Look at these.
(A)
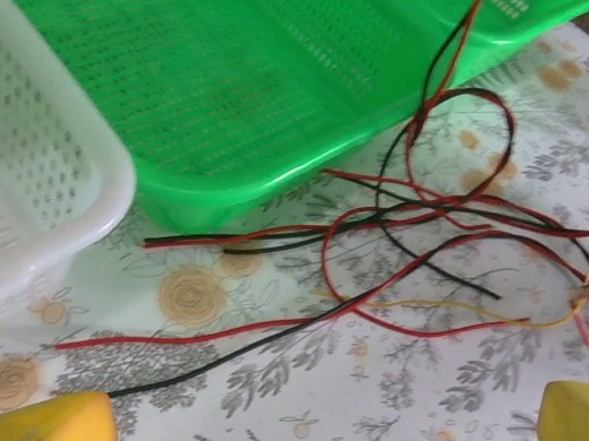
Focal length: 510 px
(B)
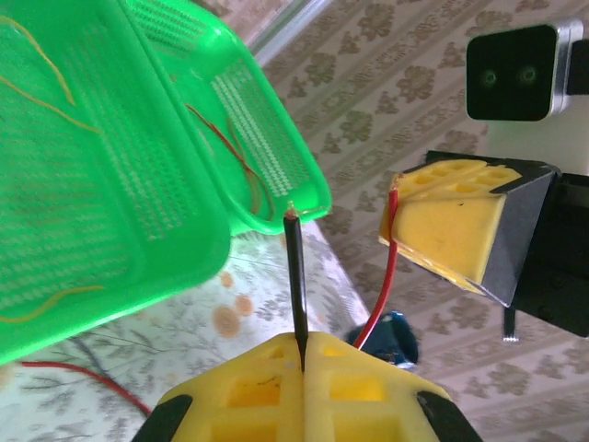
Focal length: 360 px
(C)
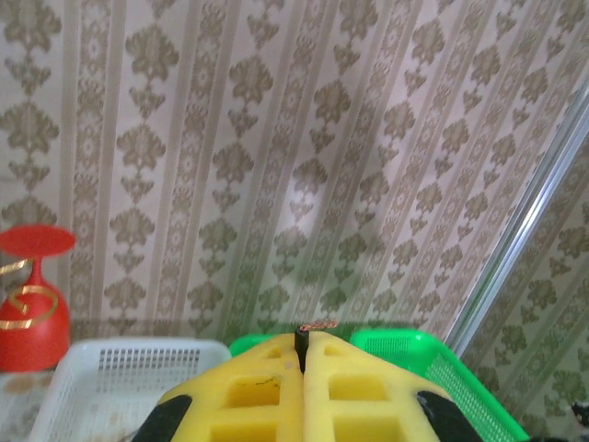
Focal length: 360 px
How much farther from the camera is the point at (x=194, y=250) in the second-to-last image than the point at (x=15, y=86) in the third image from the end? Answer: 2.2 inches
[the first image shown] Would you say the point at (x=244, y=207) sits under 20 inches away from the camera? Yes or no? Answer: yes
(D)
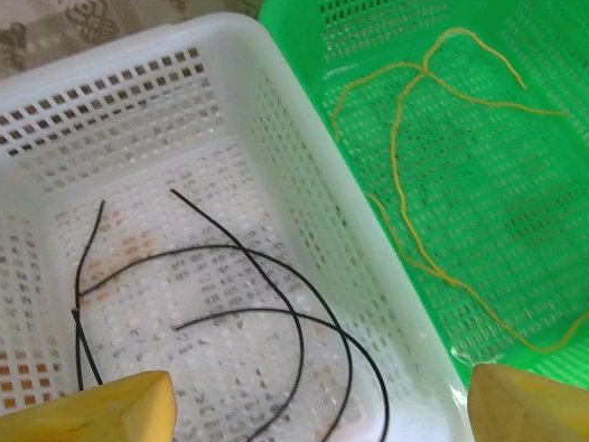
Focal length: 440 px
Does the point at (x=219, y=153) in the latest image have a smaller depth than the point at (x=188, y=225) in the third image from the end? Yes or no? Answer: no
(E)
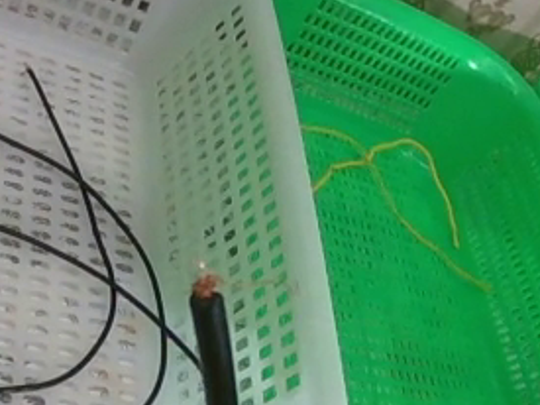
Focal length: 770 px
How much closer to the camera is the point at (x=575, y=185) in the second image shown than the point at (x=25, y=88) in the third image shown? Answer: 12.2 inches
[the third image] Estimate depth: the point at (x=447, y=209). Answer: around 31.2 inches
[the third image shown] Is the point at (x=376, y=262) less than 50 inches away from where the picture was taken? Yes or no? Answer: yes
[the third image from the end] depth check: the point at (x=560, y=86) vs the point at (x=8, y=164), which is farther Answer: the point at (x=560, y=86)
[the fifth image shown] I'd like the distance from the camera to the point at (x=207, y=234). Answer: around 16.0 inches
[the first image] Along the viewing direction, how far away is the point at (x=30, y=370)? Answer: around 10.9 inches
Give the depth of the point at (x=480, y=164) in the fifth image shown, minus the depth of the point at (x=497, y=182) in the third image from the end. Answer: -7.4 inches
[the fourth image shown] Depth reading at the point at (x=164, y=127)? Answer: around 14.8 inches
